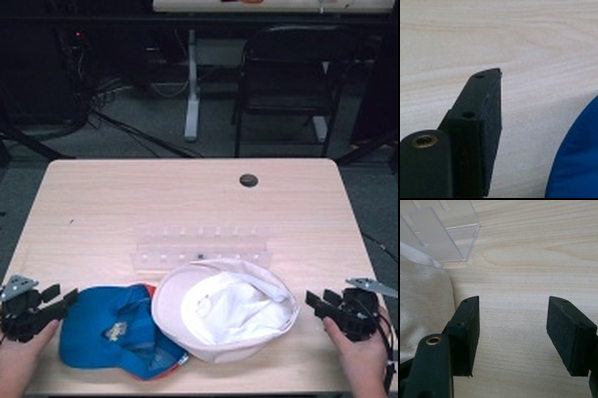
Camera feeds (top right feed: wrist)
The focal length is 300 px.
Is the surface at x=419, y=118 out past 0.1 m from the camera? Yes
Which is more close to camera, the surface at x=541, y=182 or the surface at x=449, y=44? The closer one is the surface at x=541, y=182.
Say which is more distant from the camera: the surface at x=496, y=195 or the surface at x=583, y=100. The farther one is the surface at x=583, y=100.
Depth of the surface at x=417, y=85 from the viewer? 0.161 m, roughly.
What depth does the camera see the surface at x=586, y=75 at? Somewhere near 0.175 m.
